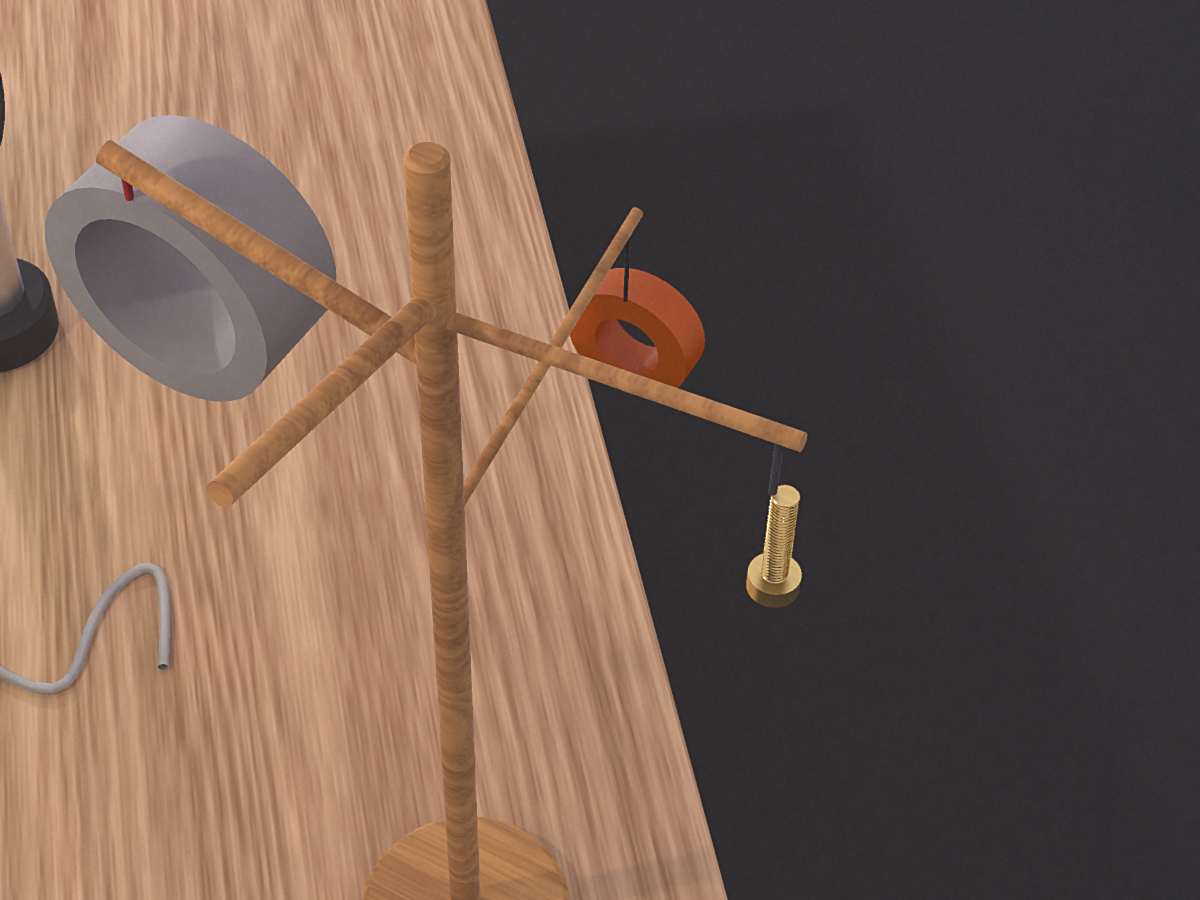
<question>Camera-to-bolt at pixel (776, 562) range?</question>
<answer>Roughly 730 millimeters</answer>
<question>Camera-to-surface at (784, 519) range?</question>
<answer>Roughly 713 millimeters</answer>
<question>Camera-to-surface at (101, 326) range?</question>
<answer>Roughly 852 millimeters</answer>
